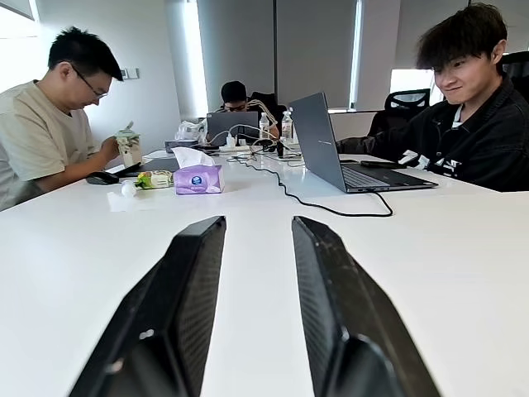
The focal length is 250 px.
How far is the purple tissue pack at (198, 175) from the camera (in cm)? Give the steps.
Real size ≈ 7.6 cm
Opposite edges: (198, 165), (198, 193)
Apparent size = 193 − 165 = 28 px
Distance = focal length × real size ÷ apparent size = 250 × 7.6 ÷ 28 = 67.9 cm
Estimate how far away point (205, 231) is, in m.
0.077
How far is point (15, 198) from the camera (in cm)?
86.4
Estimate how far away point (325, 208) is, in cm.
53.3
